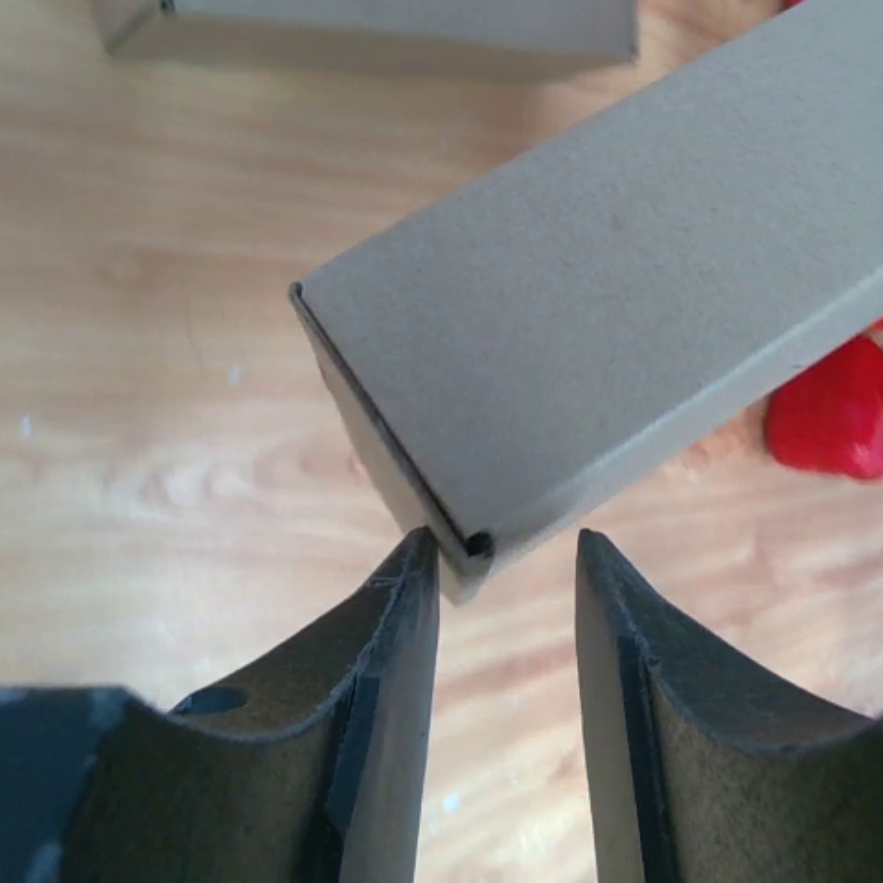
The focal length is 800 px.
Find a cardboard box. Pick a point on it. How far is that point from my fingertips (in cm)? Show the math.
Where the fingertips would meet: pixel (508, 542), depth ≈ 14.9 cm
Cardboard box: pixel (424, 37), depth ≈ 24.7 cm
Ahead = object depth − fingertip depth = 24.7 − 14.9 = 9.8 cm
Right of the fingertips ≈ -2.7 cm
Down from the fingertips ≈ -14.6 cm
Total distance = √(ahead² + right² + down²) = √(9.8² + (-2.7)² + (-14.6)²) = 17.8 cm
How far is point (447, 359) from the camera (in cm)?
13.5
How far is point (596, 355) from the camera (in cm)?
13.3
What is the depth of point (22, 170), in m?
0.226
